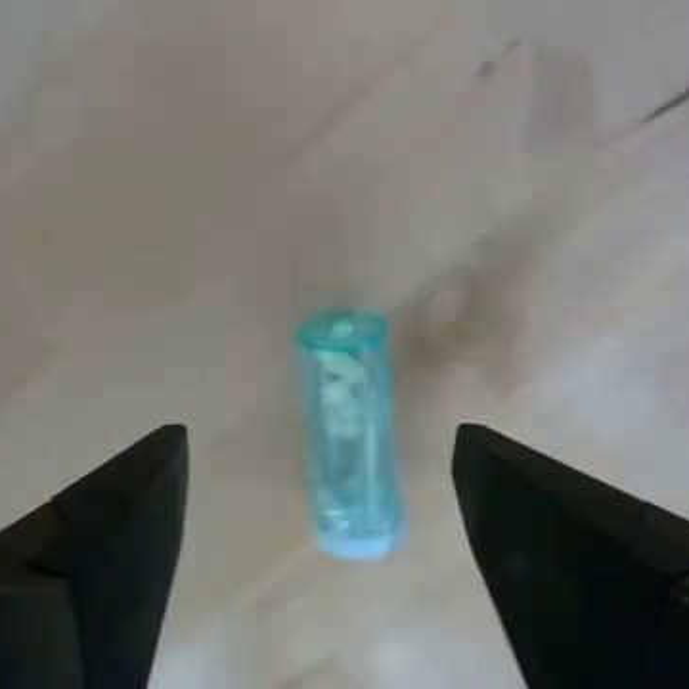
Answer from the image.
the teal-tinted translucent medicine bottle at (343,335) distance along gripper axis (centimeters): 5.5
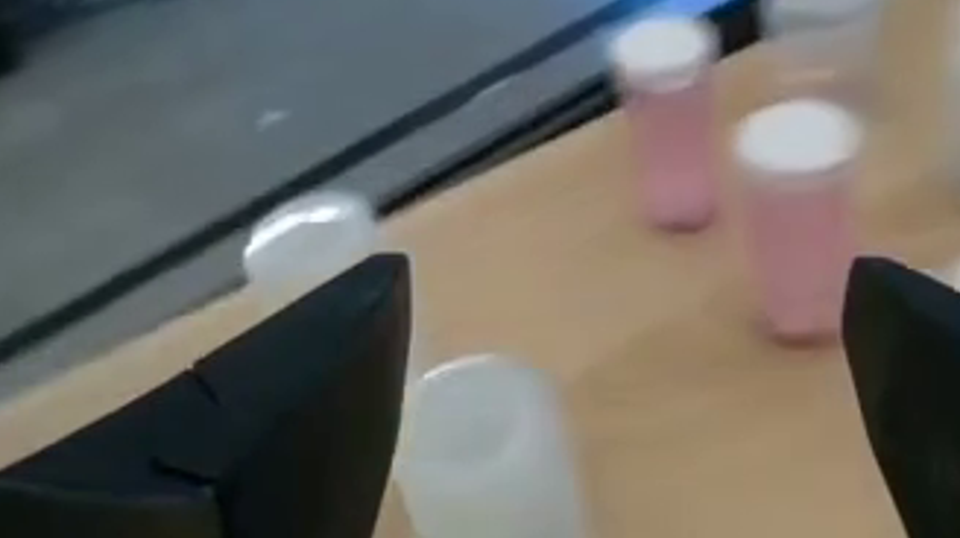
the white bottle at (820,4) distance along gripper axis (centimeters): 18.6
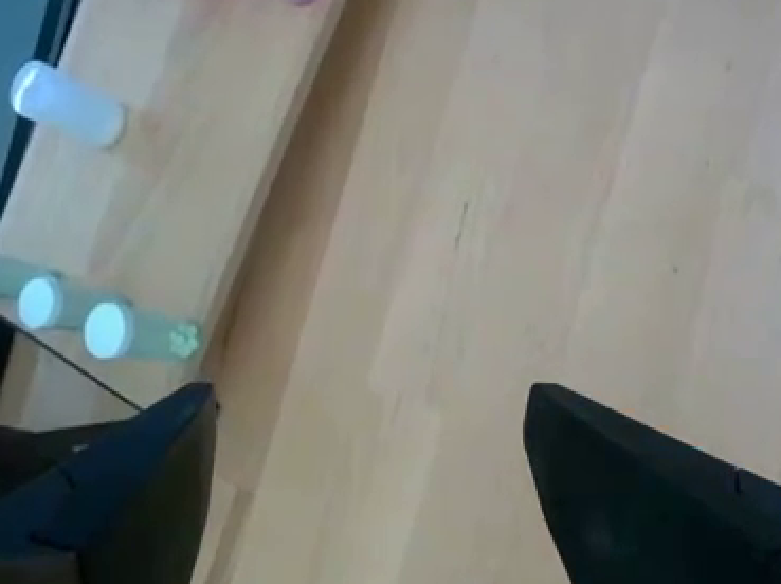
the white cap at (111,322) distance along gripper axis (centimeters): 20.5
